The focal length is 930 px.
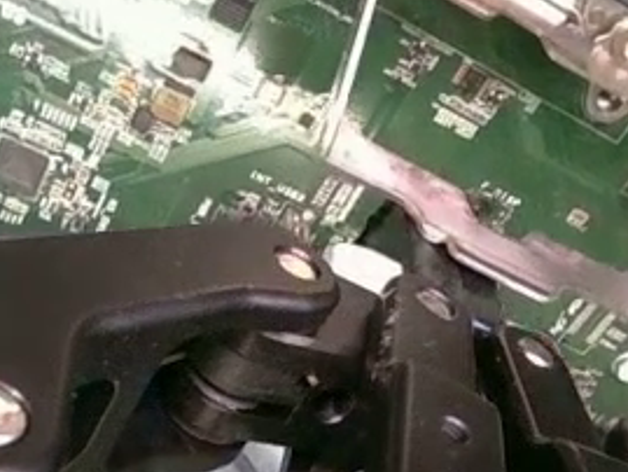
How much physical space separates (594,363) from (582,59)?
0.077m

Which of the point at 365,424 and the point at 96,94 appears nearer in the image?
the point at 365,424

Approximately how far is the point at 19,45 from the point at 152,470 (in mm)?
114

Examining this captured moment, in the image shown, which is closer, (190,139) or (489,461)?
(489,461)

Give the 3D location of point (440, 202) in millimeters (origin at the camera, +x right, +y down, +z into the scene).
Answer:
(22, -6, 163)

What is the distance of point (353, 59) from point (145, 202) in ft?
0.186

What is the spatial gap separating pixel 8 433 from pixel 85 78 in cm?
13.2

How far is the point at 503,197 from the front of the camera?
0.200 m

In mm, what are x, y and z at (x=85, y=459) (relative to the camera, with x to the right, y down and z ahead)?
(-23, 22, 93)

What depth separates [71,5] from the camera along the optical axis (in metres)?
0.184

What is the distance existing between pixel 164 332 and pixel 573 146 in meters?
0.123

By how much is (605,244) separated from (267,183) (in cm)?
7.6

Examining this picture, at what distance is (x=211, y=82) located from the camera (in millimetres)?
190

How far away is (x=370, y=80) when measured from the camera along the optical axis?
0.188m

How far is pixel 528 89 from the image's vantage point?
18.7 cm

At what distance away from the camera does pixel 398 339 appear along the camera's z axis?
0.110 meters

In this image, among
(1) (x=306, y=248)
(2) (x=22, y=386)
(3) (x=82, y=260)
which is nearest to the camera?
(2) (x=22, y=386)

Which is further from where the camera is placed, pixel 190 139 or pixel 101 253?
pixel 190 139

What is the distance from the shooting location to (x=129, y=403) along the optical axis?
0.098 m

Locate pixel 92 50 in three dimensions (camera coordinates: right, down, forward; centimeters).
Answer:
(-4.4, -3.6, 18.8)

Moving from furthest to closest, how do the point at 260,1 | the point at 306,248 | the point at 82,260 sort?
the point at 260,1, the point at 306,248, the point at 82,260

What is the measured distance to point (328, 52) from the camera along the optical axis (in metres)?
0.186

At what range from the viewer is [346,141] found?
0.193m
